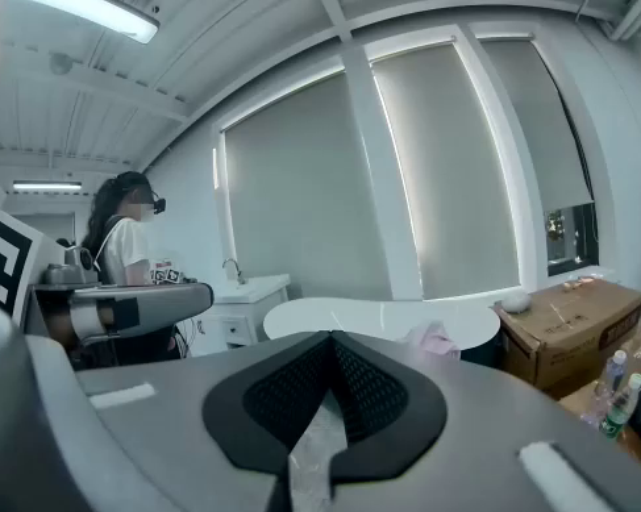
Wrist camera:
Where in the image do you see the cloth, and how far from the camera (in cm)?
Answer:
column 438, row 341, 64 cm
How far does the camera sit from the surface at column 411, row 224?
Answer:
About 121 cm
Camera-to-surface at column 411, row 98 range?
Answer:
About 116 cm
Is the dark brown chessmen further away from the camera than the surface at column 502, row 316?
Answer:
I don't see any dark brown chessmen in this image.
